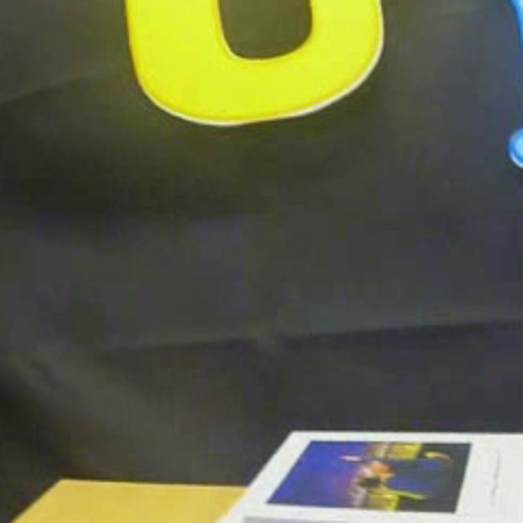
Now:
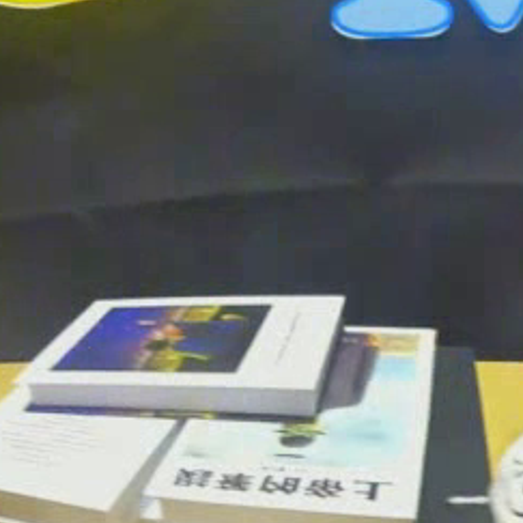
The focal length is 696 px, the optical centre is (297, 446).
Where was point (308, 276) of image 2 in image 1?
[497, 410]
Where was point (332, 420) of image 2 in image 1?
out of view
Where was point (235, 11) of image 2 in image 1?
[415, 137]
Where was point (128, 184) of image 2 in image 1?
[316, 310]
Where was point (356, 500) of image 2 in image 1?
out of view
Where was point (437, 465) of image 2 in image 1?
out of view
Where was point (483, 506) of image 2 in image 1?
out of view
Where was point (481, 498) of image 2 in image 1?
out of view
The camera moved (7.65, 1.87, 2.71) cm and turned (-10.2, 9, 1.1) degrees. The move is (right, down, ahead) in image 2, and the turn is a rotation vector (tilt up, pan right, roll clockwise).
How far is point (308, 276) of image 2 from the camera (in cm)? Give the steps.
Match in image 1: (497, 410)
Lens distortion: too large to triangulate
Depth ≈ 67.7 cm
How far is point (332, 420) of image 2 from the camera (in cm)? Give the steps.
Match in image 1: out of view, so can't triangulate
Depth ≈ 45.7 cm
